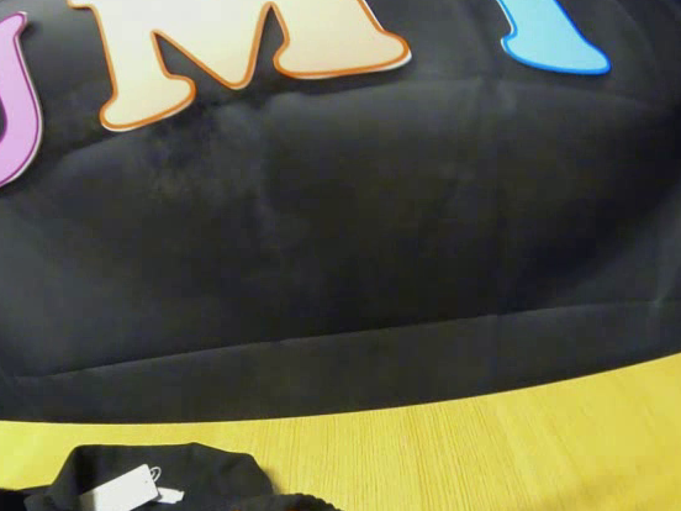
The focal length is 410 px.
1. Give me the range from the camera to the point at column 359, row 274. Report lengths in cm.
Approximately 51cm.
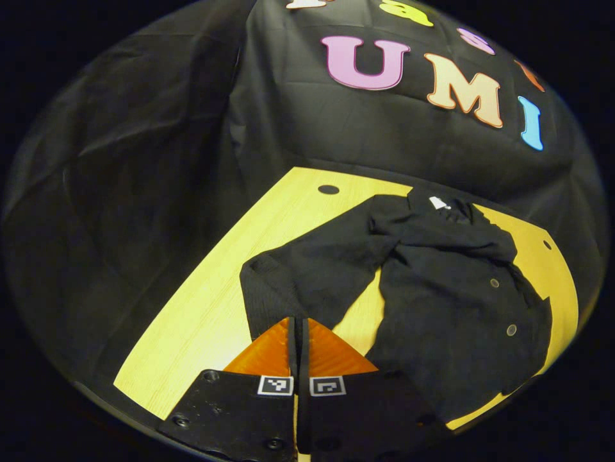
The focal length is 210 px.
2. Give me the range from the camera to the wooden table at pixel column 193, row 328. Report lengths in cm.
Approximately 18cm.
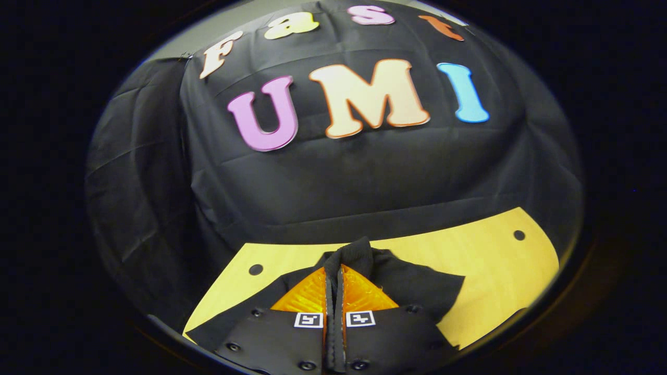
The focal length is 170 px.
3. Give me the range from the camera to the point at column 330, row 169. Report lengths in cm.
Approximately 60cm.
